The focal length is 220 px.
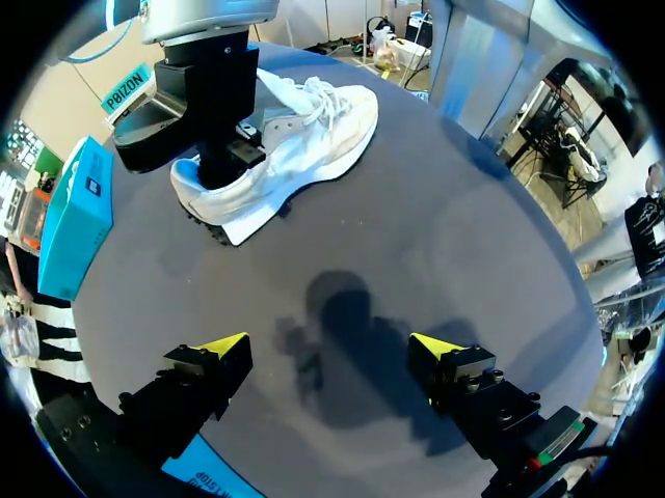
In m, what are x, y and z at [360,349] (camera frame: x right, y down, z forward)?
(0.031, 0.101, 0.217)

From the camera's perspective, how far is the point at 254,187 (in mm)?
199

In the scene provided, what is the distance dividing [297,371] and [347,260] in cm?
13.6

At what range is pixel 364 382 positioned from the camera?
206 millimetres

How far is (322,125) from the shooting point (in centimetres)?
21.0

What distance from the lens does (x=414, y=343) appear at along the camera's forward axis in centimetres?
9.7

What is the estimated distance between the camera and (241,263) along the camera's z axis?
25.1 cm

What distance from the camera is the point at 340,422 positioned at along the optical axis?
19.3cm

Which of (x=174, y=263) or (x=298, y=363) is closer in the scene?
(x=298, y=363)

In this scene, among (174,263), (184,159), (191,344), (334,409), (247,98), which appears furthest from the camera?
(174,263)

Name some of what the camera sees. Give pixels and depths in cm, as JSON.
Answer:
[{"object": "shoe", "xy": [302, 129], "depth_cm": 19.1}]

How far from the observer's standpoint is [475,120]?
0.488 meters

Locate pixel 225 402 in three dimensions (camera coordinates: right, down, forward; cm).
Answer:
(-4.4, 6.2, 6.8)

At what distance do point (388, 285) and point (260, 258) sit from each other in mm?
150

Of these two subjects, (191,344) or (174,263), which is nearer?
(191,344)

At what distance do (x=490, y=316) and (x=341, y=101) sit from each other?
0.319m

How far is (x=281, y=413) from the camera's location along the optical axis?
199 mm

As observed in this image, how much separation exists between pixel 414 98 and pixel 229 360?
1.519 feet
